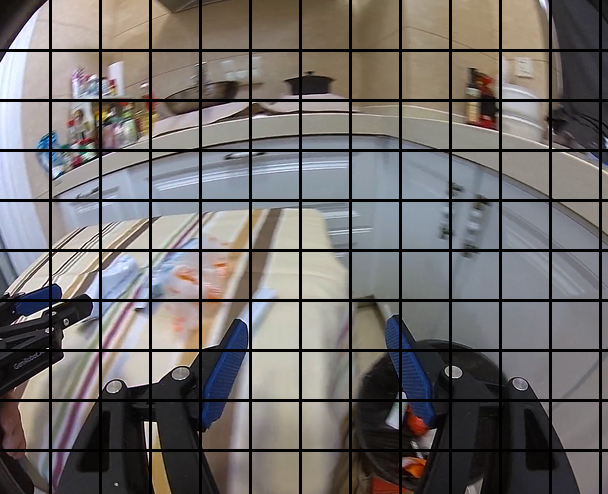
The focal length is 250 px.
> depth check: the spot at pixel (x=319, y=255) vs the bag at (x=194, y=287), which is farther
It's the spot at pixel (x=319, y=255).
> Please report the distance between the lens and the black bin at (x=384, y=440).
Depth: 27.0 centimeters.
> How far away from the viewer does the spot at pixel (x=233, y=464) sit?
Estimated at 10.6 centimeters.
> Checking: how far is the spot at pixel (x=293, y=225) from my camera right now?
I'd estimate 40.4 centimeters.
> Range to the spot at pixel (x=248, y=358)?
I'd say 18.4 centimeters.
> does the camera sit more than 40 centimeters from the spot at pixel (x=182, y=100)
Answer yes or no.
Yes
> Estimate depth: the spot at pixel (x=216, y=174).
67.8 centimeters, roughly.
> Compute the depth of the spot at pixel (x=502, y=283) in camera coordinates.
The spot at pixel (x=502, y=283) sits about 30.5 centimeters away.
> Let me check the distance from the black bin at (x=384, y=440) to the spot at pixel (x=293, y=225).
Around 36.9 centimeters, point to point.
